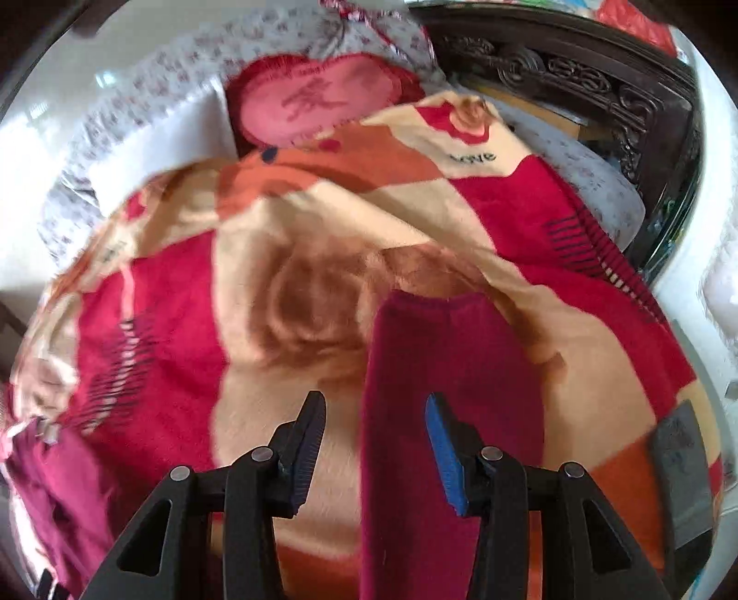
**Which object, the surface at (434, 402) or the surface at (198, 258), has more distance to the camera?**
The surface at (198, 258)

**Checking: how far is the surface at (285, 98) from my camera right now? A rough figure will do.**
0.43 meters

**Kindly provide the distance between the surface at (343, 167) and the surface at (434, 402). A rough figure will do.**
0.25 meters

